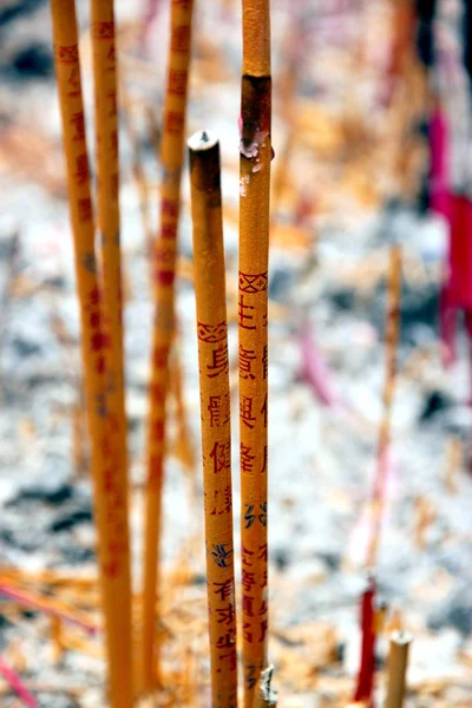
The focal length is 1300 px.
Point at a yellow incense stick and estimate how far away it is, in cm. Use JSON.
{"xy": [398, 669], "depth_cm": 40.2}
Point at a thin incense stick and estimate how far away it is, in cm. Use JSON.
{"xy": [386, 401], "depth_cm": 57.1}
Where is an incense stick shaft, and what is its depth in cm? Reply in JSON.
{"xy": [256, 330], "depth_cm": 33.9}
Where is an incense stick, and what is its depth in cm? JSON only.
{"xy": [216, 414], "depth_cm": 33.7}
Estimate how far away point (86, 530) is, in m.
0.723
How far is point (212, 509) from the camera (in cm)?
35.3
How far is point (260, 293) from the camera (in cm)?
33.5
